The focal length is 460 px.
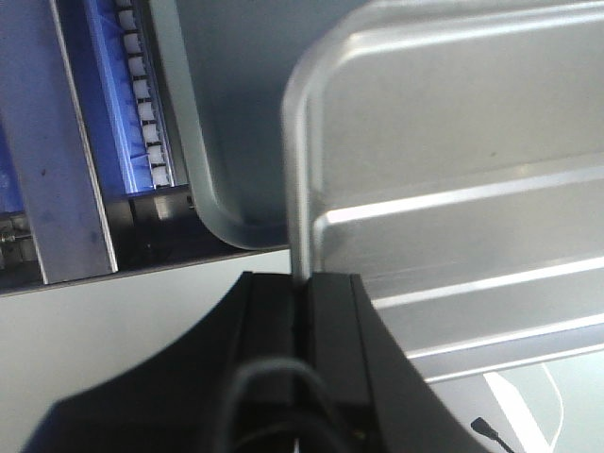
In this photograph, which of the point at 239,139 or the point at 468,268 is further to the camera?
the point at 239,139

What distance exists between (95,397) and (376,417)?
3.7 centimetres

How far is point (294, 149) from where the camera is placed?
0.101 metres

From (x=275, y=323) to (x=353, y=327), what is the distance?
15mm

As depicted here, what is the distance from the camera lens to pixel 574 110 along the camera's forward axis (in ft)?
0.415

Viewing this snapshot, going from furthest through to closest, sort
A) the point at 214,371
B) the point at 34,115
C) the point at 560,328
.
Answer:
1. the point at 34,115
2. the point at 560,328
3. the point at 214,371

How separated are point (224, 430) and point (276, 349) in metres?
0.021

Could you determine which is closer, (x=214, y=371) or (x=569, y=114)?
(x=214, y=371)

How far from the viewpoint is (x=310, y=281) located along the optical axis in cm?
10.3

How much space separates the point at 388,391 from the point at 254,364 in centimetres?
2.1

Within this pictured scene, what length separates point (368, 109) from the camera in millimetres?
112

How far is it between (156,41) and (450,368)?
0.640 ft

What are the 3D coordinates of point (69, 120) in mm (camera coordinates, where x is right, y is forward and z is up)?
(-110, 235, 42)

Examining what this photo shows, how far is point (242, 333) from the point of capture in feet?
0.274

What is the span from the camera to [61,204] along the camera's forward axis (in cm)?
24.0

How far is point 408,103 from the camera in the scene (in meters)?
0.114

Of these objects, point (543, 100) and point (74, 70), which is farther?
point (74, 70)

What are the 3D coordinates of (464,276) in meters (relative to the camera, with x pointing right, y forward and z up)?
(0.055, 0.149, -0.023)

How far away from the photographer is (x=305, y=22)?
0.806 feet

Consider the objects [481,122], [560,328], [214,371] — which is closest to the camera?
[214,371]

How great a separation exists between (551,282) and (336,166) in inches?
3.58

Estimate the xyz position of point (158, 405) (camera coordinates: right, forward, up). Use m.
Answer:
(-0.017, 0.060, -0.026)

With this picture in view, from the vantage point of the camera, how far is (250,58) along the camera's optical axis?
0.814 ft
